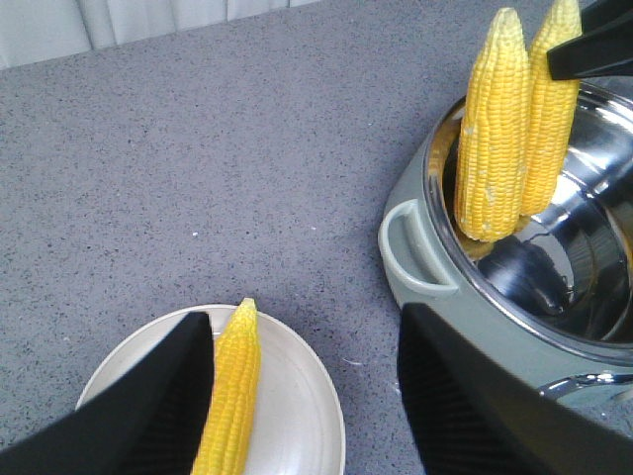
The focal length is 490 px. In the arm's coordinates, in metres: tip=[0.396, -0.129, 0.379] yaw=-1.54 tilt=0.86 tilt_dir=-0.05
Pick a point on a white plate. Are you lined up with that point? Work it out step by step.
White plate: at (298, 435)
Where the gripper would land if lowered straight down: (259, 429)
Offset right in the image: about 0.029 m
Offset up in the image: about -0.005 m
Image right, in the arm's axes = (cos(yaw), sin(yaw)) = (cos(-1.54), sin(-1.54)) = (0.031, -1.000)
Image up, in the arm's axes = (-sin(yaw), cos(yaw)) = (1.000, 0.031)
Move = offset right * image right + offset up * image up = 0.029 * (0.031, -1.000) + (-0.005) * (1.000, 0.031) = (-0.004, -0.029) m
New position = tip + move = (0.396, -0.129) + (-0.004, -0.029) = (0.392, -0.158) m
Distance to move = sqrt((-0.004)^2 + (-0.029)^2) = 0.029 m
Lined up (within 0.02 m)? 0.029 >= 0.02, so no
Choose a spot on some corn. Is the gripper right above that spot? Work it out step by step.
Corn: at (491, 162)
Where the gripper would land if lowered straight down: (259, 429)
Offset right in the image: about 0.159 m
Offset up in the image: about 0.175 m
Image right, in the arm's axes = (cos(yaw), sin(yaw)) = (cos(-1.54), sin(-1.54)) = (0.031, -1.000)
Image up, in the arm's axes = (-sin(yaw), cos(yaw)) = (1.000, 0.031)
Move = offset right * image right + offset up * image up = 0.159 * (0.031, -1.000) + 0.175 * (1.000, 0.031) = (0.180, -0.154) m
New position = tip + move = (0.396, -0.129) + (0.180, -0.154) = (0.576, -0.283) m
Distance to move = sqrt(0.180^2 + (-0.154)^2) = 0.237 m
Lined up (within 0.02 m)? 0.237 >= 0.02, so no
